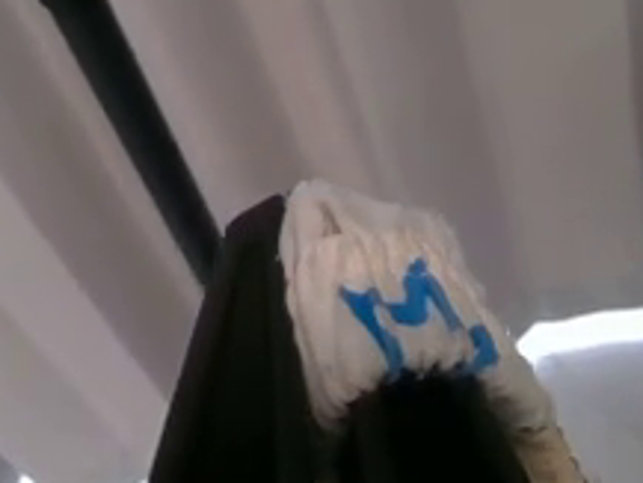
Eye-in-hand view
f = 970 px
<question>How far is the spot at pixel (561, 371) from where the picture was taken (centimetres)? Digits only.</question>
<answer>135.5</answer>
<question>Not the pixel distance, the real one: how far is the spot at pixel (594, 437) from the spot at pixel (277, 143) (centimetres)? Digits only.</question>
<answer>59.2</answer>
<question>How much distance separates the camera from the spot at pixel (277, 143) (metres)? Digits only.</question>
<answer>1.069</answer>
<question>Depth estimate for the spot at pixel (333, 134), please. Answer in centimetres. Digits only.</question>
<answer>106.9</answer>
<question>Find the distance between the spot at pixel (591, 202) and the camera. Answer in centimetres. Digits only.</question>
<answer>118.3</answer>
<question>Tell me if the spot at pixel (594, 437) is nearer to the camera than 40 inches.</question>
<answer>No</answer>
